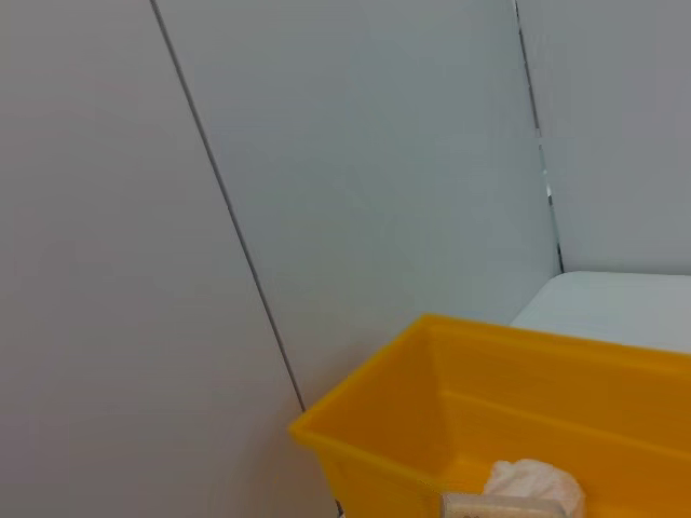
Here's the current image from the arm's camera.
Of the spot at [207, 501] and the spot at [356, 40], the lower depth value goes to the spot at [207, 501].
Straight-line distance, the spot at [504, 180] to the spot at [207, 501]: 41 cm.
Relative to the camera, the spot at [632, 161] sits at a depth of 64 cm.
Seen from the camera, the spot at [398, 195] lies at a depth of 52 cm.
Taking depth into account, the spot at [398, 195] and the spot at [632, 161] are 27 cm apart.
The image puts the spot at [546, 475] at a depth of 39 cm.
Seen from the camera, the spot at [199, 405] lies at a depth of 39 cm.
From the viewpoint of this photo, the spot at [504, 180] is 65 cm away.
